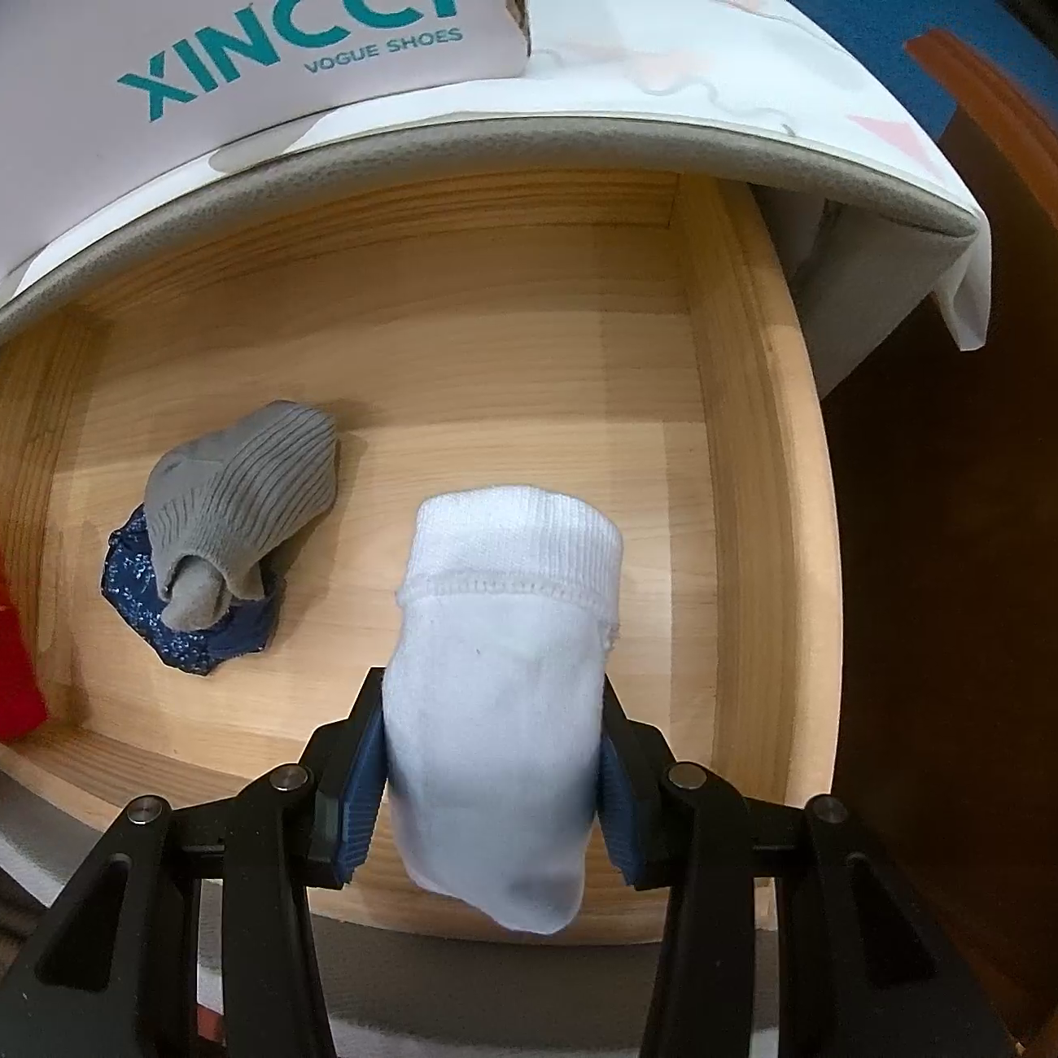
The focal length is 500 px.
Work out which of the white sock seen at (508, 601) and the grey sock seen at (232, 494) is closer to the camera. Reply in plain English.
Comparing how far the white sock seen at (508, 601) and the grey sock seen at (232, 494) are from the camera, the nearer is the white sock.
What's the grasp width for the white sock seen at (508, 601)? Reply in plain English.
From the image, the width of the white sock seen at (508, 601) is estimated at 4.4 cm.
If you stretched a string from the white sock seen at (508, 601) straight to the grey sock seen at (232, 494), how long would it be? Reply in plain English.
The vector from the white sock seen at (508, 601) to the grey sock seen at (232, 494) has a length of 12.2 cm.
